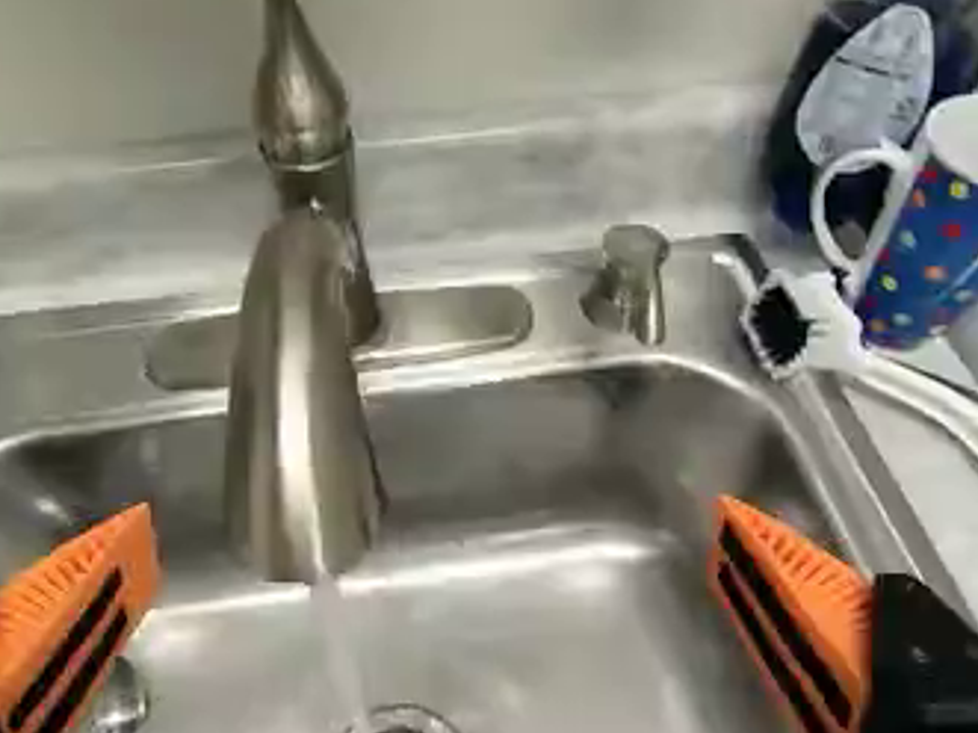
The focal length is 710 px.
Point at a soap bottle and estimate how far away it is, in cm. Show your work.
Pixel: (887, 51)
Edge pixels: (812, 24), (950, 93)
Size in the image = sqrt((950 - 812)**2 + (93 - 24)**2) = 154 px
Real size ~ 8.7 cm
Distance from the camera = focal length * real size / size in the image = 710 * 8.7 / 154 = 40.1 cm
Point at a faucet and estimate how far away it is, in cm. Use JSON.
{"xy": [302, 500], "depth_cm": 21.0}
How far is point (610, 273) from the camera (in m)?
0.462
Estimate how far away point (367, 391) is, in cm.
45.7
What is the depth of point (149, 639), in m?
0.551
